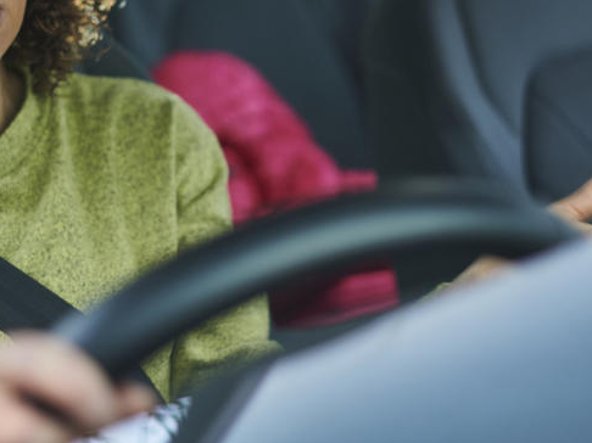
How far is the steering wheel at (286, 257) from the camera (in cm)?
60.7
